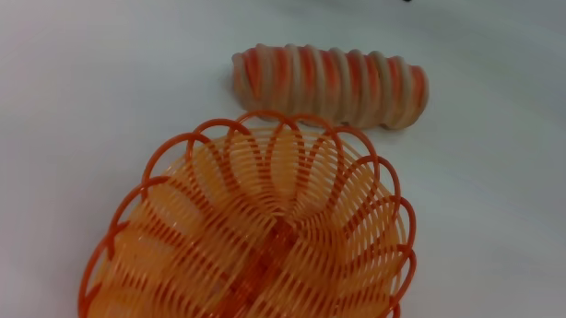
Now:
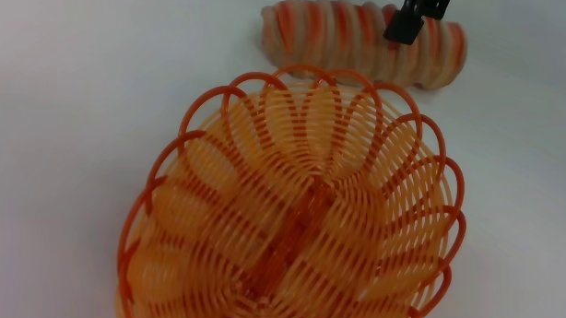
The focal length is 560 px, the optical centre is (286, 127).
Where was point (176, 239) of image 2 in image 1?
[139, 281]
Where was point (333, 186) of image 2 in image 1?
[295, 227]
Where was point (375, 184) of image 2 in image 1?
[337, 224]
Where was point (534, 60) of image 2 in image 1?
[496, 99]
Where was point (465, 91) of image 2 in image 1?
[428, 131]
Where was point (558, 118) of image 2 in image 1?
[518, 156]
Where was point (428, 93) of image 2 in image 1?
[392, 133]
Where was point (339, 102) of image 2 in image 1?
[302, 145]
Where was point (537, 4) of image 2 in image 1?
[502, 45]
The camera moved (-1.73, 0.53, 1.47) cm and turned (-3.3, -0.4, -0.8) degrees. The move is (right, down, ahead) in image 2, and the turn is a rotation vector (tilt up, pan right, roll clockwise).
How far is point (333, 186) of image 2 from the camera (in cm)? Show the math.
In image 1: (295, 227)
Lens distortion: small
Corrected for the turn = (295, 227) rotated by (3.3, 0.4, 0.8) degrees = (298, 194)
Shift in x = 298 - 333 = -35 px
Pixels from centre = 298 - 286 = 12 px
Depth = (focal length · move right - pixels from centre · move ahead) / shift = (560 · (-1.73) - 12 · 1.47) / (-35) = (-968.8 - 17.64) / (-35) = -986.44 / (-35) = 28.2 cm
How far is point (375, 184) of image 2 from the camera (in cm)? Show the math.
In image 1: (337, 224)
Lens distortion: small
Corrected for the turn = (337, 224) rotated by (3.3, 0.4, 0.8) degrees = (339, 192)
Shift in x = 339 - 375 = -36 px
Pixels from centre = 339 - 286 = 53 px
Depth = (focal length · move right - pixels from centre · move ahead) / shift = (560 · (-1.73) - 53 · 1.47) / (-36) = (-968.8 - 77.91) / (-36) = -1046.71 / (-36) = 29.1 cm
